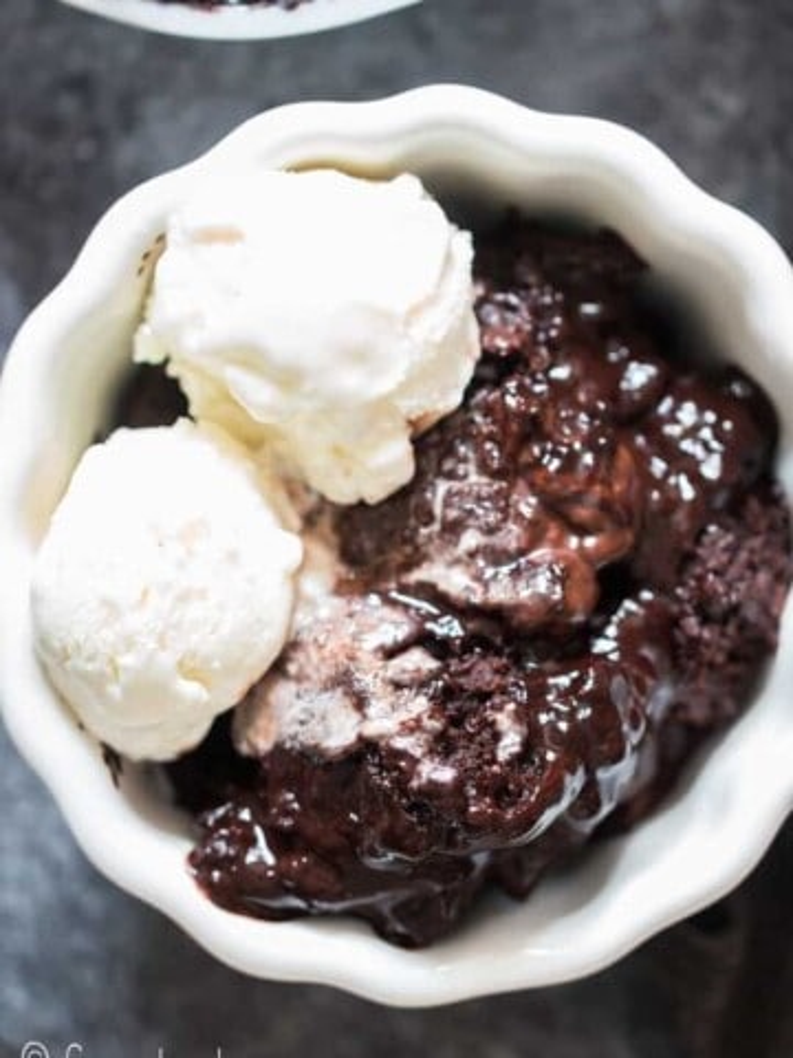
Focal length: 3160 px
Prompt: The vanilla ice cream scoop at column 318, row 320 width?
A: 19.4 centimeters
B: 4.8 centimeters
C: 2.4 centimeters
D: 9.6 centimeters
Response: B

